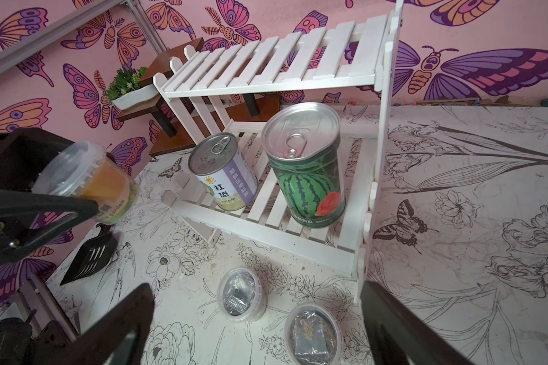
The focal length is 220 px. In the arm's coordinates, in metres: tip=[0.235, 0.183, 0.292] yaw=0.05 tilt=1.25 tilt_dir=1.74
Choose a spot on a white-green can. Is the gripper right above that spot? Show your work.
White-green can: at (225, 181)
Going straight down, the gripper lands at: (324, 359)
Error right in the image ≈ -0.079 m
Error up in the image ≈ 0.158 m
Image right, in the arm's axes = (cos(yaw), sin(yaw)) = (cos(0.05), sin(0.05)) = (0.999, 0.050)
Image up, in the arm's axes = (-sin(yaw), cos(yaw)) = (-0.050, 0.999)
Move = error right × image right + error up × image up = -0.079 × (0.999, 0.050) + 0.158 × (-0.050, 0.999) = (-0.087, 0.154) m
Target = tip + move = (0.235, 0.183) + (-0.087, 0.154) = (0.148, 0.337) m
Length of the move = √((-0.087)² + 0.154²) = 0.177 m
Lined up (within 0.02 m)? 0.177 ≥ 0.02, so no
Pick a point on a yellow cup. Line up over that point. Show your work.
Yellow cup: at (101, 184)
Going straight down, the gripper lands at: (324, 359)
Error right in the image ≈ -0.160 m
Error up in the image ≈ 0.104 m
Image right, in the arm's axes = (cos(yaw), sin(yaw)) = (cos(0.05), sin(0.05)) = (0.999, 0.050)
Image up, in the arm's axes = (-sin(yaw), cos(yaw)) = (-0.050, 0.999)
Move = error right × image right + error up × image up = -0.160 × (0.999, 0.050) + 0.104 × (-0.050, 0.999) = (-0.165, 0.096) m
Target = tip + move = (0.235, 0.183) + (-0.165, 0.096) = (0.070, 0.279) m
Length of the move = √((-0.165)² + 0.096²) = 0.191 m
Lined up already (within 0.02 m)? 0.191 ≥ 0.02, so no
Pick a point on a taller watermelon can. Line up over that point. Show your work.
Taller watermelon can: at (305, 174)
Going straight down, the gripper lands at: (324, 359)
Error right in the image ≈ 0.025 m, ignoring height (the point only appears left of the landing spot because of the viewpoint)
Error up in the image ≈ 0.106 m
Image right, in the arm's axes = (cos(yaw), sin(yaw)) = (cos(0.05), sin(0.05)) = (0.999, 0.050)
Image up, in the arm's axes = (-sin(yaw), cos(yaw)) = (-0.050, 0.999)
Move = error right × image right + error up × image up = 0.025 × (0.999, 0.050) + 0.106 × (-0.050, 0.999) = (0.020, 0.107) m
Target = tip + move = (0.235, 0.183) + (0.020, 0.107) = (0.255, 0.290) m
Length of the move = √(0.020² + 0.107²) = 0.109 m
Lined up already (within 0.02 m)? 0.109 ≥ 0.02, so no
